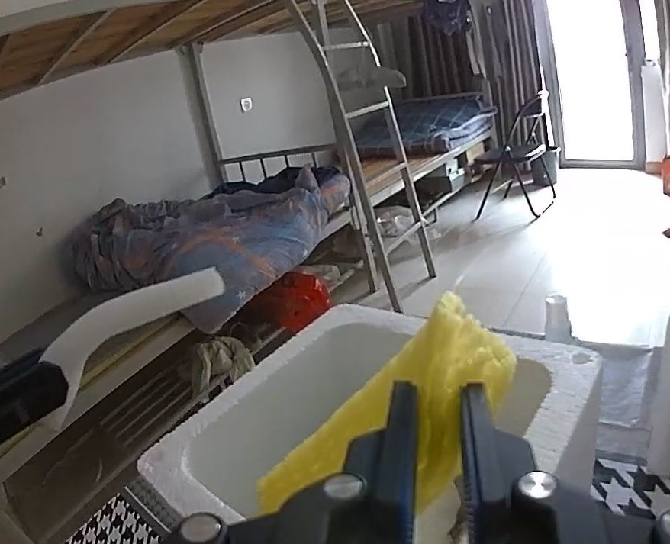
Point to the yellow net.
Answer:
(452, 352)

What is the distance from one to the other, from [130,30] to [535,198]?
2671mm

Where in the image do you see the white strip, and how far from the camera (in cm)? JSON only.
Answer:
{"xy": [147, 302], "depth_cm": 17.5}

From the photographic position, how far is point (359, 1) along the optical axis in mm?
2260

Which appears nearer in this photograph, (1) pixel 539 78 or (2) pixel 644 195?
(2) pixel 644 195

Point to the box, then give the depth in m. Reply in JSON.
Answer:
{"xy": [170, 462], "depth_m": 0.211}

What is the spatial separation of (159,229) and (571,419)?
1.839 metres

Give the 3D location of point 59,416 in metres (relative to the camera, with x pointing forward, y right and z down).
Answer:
(0.160, -0.116, 0.056)

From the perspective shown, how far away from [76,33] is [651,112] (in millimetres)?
3717

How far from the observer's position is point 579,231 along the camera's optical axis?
2.396 m

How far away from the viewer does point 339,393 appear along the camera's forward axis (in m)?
0.299

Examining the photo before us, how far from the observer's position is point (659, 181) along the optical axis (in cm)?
280.8

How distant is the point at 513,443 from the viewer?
8.9 centimetres

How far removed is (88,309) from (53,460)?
637 millimetres

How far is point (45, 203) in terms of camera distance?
1.925 meters

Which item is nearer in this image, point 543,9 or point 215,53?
point 215,53

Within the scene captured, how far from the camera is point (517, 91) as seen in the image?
3.312 metres

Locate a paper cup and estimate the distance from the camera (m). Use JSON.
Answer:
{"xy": [557, 317], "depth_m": 0.319}

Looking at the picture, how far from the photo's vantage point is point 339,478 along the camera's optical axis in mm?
82

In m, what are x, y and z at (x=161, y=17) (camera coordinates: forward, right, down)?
(1.563, -0.735, -0.977)

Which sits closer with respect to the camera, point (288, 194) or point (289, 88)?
point (288, 194)
